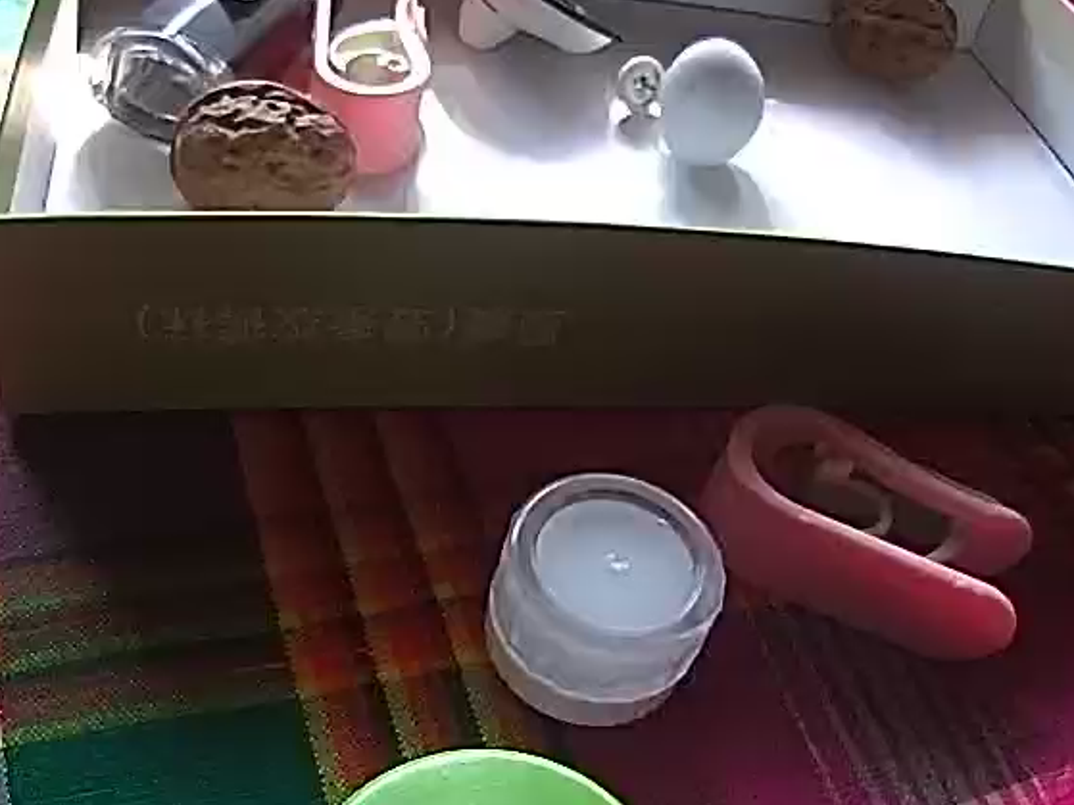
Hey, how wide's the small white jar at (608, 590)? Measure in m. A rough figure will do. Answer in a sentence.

Edge to edge, the small white jar at (608, 590) spans 0.03 m.

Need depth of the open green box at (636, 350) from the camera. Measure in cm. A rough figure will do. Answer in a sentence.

The open green box at (636, 350) has a depth from the camera of 17 cm.

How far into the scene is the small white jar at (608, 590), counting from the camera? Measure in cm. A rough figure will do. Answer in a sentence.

From where the picture was taken, the small white jar at (608, 590) is about 14 cm away.

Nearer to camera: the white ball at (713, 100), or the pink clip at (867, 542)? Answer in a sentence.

Comparing how far the white ball at (713, 100) and the pink clip at (867, 542) are from the camera, the nearer is the pink clip.

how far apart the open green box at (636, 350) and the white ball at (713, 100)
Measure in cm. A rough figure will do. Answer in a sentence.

Between the open green box at (636, 350) and the white ball at (713, 100), the distance is 8 cm.

